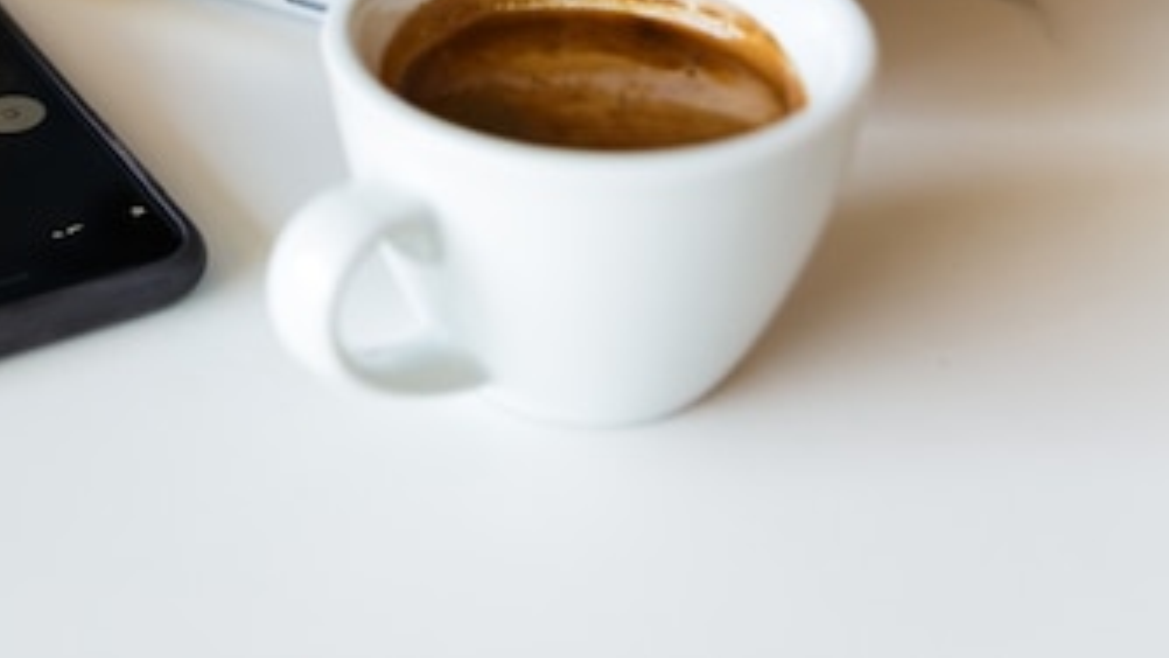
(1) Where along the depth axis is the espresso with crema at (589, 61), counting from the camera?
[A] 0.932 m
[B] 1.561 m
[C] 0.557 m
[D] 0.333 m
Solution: [C]
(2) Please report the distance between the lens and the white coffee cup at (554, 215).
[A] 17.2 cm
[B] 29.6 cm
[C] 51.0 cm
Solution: [C]
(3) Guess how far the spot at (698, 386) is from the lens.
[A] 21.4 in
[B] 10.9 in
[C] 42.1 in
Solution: [A]
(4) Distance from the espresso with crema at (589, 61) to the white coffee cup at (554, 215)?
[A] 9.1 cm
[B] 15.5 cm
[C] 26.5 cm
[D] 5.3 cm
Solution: [D]
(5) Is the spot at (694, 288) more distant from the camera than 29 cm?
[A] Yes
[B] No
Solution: [A]
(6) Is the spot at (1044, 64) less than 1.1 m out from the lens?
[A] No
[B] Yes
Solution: [B]
